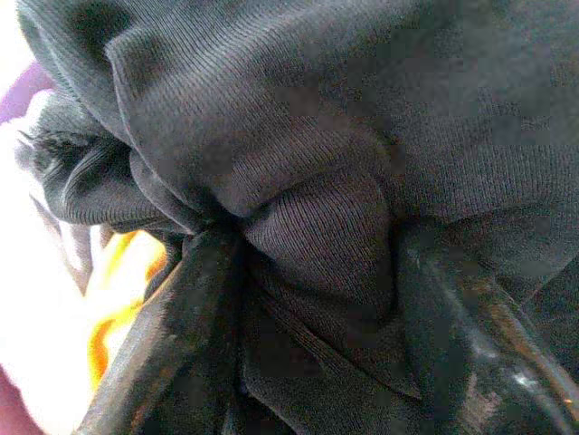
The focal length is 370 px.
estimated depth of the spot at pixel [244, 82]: 6.3 centimetres
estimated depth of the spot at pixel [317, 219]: 7.2 centimetres
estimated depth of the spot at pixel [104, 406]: 5.1 centimetres
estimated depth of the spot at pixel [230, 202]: 7.5 centimetres
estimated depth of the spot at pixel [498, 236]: 8.4 centimetres
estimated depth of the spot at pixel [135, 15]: 6.7 centimetres
